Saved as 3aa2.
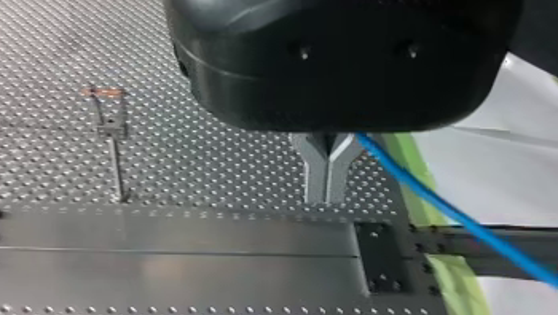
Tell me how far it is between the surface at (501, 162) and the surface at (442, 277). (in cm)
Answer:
Approx. 27.1 cm
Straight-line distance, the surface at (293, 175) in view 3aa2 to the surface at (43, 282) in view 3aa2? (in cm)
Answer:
Approx. 32.6 cm
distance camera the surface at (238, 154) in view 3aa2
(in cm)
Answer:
Approx. 67.8 cm
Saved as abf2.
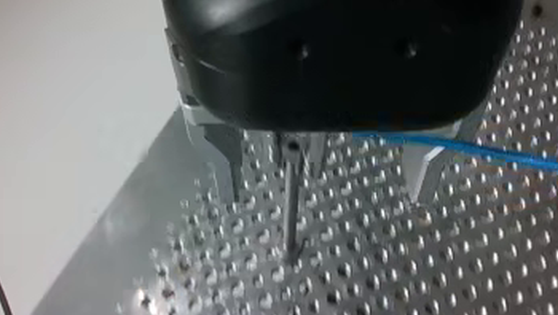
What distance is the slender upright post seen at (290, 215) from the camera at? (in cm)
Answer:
Approx. 29.0 cm
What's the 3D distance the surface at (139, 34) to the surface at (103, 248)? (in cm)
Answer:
Approx. 21.8 cm
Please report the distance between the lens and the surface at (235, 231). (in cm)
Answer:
Approx. 34.1 cm
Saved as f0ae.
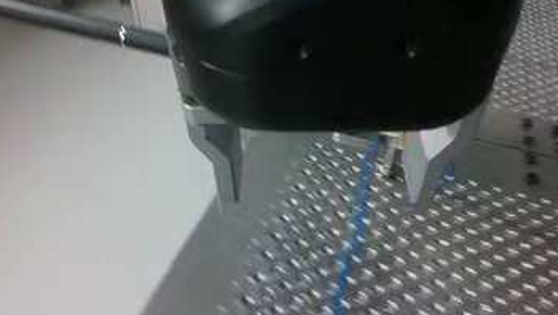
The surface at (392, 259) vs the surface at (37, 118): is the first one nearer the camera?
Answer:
Yes
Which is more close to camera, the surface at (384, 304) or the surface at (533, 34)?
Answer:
The surface at (384, 304)
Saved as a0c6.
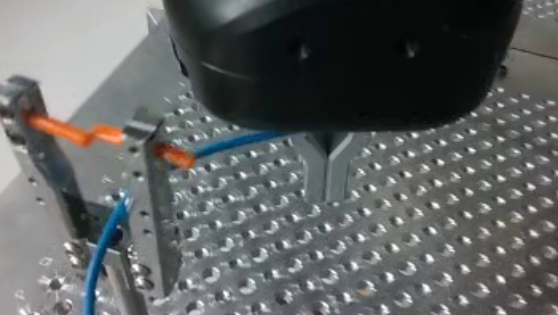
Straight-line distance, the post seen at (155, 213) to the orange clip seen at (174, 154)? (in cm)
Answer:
Approx. 1.9 cm
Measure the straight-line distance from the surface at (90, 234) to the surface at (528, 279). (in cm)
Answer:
Approx. 24.3 cm
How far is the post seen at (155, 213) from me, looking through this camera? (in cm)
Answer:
Approx. 10.6 cm
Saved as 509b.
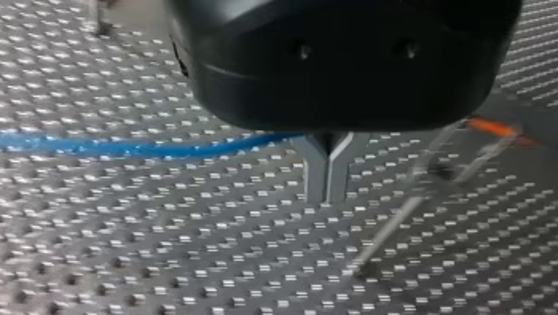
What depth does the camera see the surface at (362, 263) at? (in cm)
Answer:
Approx. 35.1 cm
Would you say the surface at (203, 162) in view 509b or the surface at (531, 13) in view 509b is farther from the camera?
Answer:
The surface at (531, 13) in view 509b
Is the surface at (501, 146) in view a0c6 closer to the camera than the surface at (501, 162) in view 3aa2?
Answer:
Yes
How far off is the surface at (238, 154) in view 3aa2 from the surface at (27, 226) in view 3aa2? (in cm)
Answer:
Approx. 27.1 cm
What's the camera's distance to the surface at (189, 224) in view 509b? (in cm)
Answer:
Approx. 34.6 cm
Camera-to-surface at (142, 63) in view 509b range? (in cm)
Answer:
Approx. 43.2 cm
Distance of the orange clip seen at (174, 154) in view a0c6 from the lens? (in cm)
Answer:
Approx. 9.3 cm
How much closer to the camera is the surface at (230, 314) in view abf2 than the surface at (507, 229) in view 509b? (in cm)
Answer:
11.2 cm
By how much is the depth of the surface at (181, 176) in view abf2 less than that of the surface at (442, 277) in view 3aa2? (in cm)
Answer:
22.0 cm
